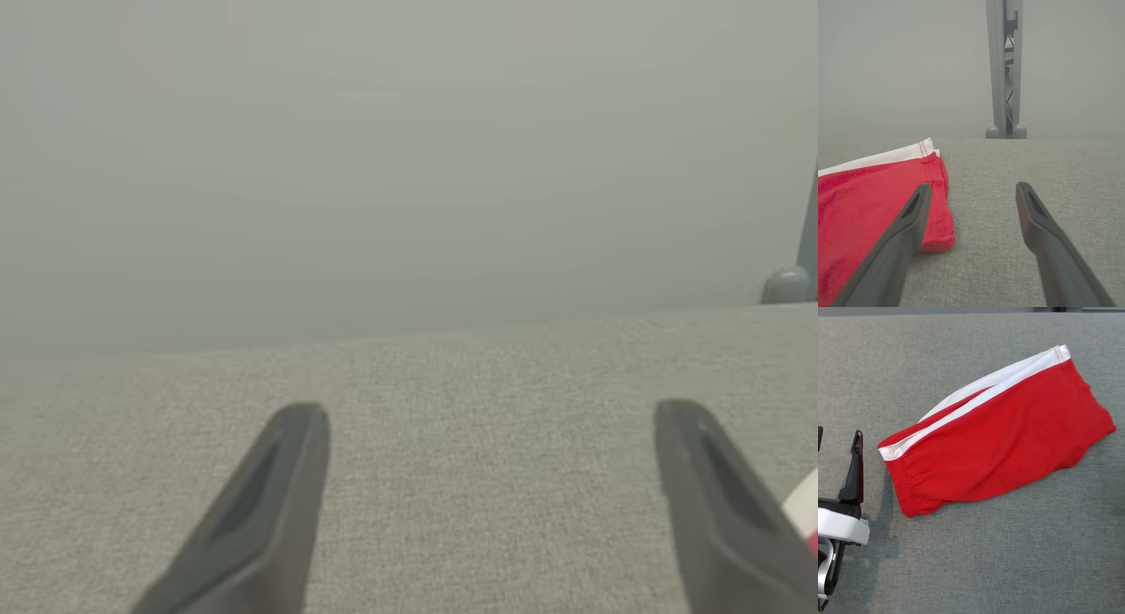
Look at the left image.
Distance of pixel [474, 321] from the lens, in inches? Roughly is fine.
Looks like 26 in.

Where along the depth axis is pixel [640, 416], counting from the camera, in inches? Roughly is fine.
It's roughly 11 in from the lens.

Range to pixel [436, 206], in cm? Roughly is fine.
Depth: 62 cm.

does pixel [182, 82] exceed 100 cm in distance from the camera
No.

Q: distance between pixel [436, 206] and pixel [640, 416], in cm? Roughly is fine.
roughly 36 cm

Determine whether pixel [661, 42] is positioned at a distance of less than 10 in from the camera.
No.

